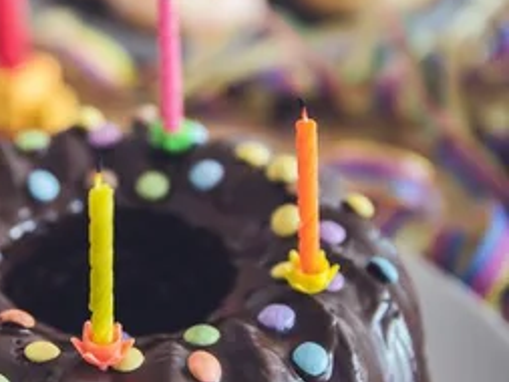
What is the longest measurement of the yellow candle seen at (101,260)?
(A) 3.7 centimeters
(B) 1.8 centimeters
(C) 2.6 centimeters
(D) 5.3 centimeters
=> (D)
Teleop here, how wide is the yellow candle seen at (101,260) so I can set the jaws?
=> 0.7 centimeters
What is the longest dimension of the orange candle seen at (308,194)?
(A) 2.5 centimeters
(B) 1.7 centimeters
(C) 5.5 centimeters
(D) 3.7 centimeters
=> (C)
